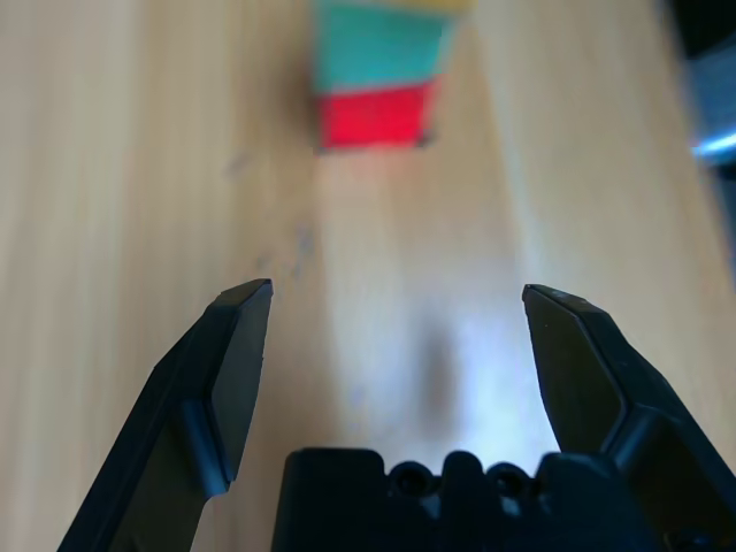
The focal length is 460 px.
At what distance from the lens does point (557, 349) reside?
107 mm

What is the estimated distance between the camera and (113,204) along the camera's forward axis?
18.9cm

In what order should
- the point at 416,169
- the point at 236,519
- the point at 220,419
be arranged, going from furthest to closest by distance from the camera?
the point at 416,169 > the point at 236,519 > the point at 220,419

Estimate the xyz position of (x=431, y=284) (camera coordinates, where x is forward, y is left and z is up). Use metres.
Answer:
(0.189, -0.027, -0.003)

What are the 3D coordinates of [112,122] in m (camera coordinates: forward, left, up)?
(0.196, 0.110, 0.068)

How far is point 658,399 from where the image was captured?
7.9 cm

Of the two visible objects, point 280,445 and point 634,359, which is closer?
point 634,359

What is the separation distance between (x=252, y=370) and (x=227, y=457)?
2.3 centimetres

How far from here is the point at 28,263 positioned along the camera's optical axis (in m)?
0.182

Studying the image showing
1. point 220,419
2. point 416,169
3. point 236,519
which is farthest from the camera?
point 416,169

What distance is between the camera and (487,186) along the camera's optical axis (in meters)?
0.202

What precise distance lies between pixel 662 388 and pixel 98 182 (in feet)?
0.680

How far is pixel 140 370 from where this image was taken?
0.573 feet

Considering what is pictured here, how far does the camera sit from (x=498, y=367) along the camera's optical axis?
18.5 centimetres

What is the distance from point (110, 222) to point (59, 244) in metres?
0.022

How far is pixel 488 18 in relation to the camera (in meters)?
0.225

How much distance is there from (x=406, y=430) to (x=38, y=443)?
0.136 meters

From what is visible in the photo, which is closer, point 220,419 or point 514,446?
point 220,419

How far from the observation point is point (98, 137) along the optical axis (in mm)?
194

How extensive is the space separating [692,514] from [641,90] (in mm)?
218

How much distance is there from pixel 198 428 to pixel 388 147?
0.156 m

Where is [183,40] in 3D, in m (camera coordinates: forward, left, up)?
(0.207, 0.084, 0.109)

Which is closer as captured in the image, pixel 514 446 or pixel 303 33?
pixel 514 446
